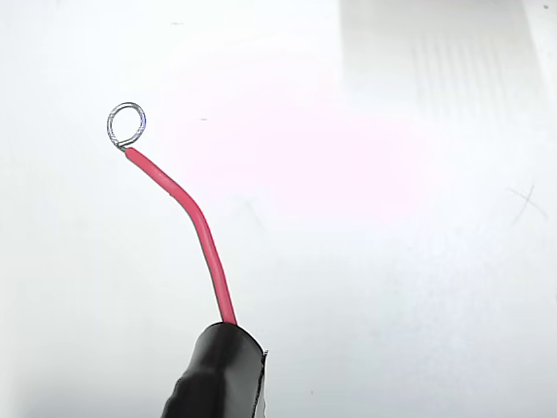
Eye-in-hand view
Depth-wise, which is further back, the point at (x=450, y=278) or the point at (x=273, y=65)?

The point at (x=273, y=65).

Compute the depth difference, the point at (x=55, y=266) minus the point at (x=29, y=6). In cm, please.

Approximately -6.1 centimeters.

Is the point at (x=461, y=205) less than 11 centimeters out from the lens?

No.

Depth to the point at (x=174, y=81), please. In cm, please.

Approximately 28.5 centimeters.

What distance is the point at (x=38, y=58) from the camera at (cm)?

Approximately 29.8 centimeters.

